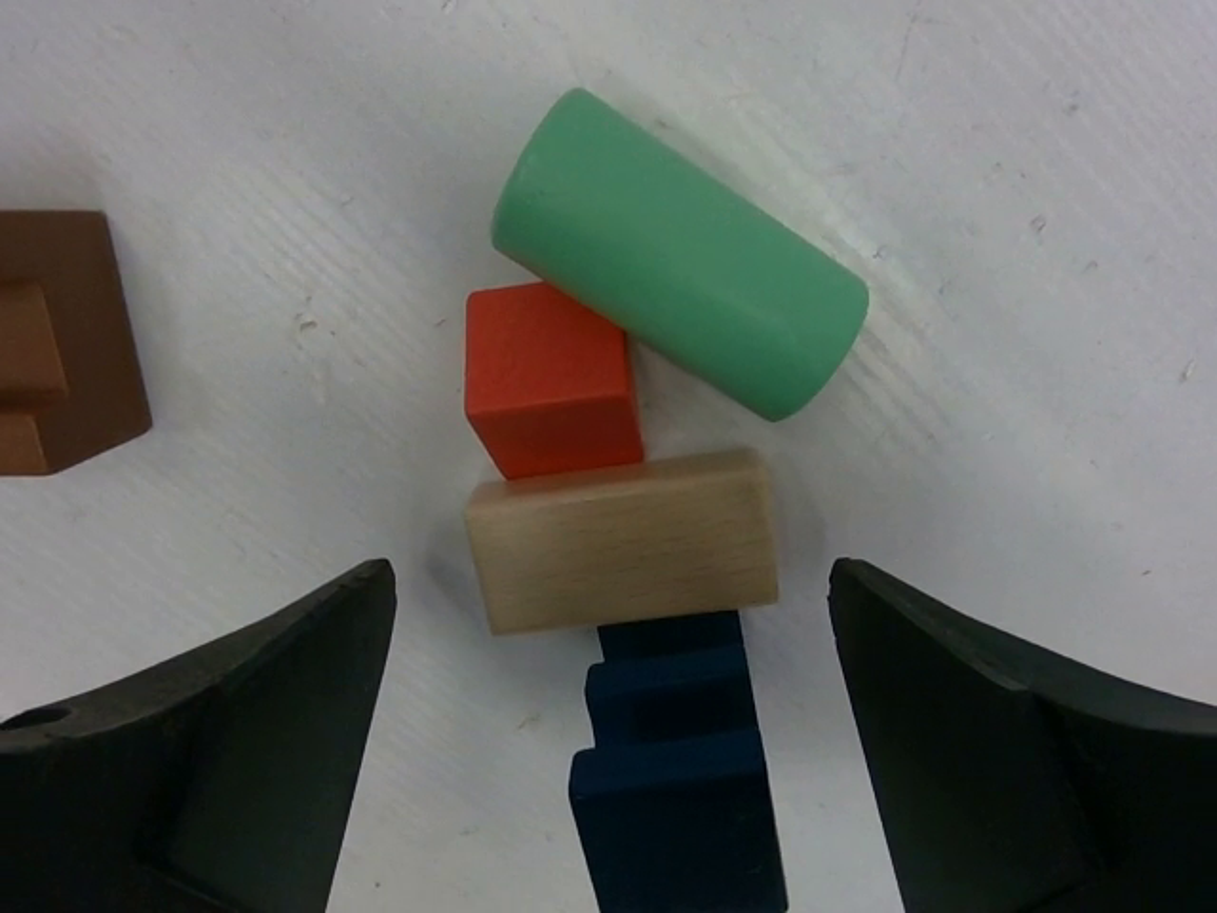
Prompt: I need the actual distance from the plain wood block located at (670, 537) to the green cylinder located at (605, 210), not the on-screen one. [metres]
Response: Best guess: 0.062 m.

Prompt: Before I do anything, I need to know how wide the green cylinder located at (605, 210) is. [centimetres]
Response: Around 2.7 cm, I'd say.

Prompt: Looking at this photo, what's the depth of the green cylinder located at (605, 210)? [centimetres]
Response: 11.2 cm, roughly.

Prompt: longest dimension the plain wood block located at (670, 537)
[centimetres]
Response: Around 5.8 cm, longest side.

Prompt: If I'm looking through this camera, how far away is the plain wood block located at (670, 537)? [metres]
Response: It's 0.144 m away.

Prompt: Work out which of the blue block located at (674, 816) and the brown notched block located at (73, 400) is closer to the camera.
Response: That would be the blue block.

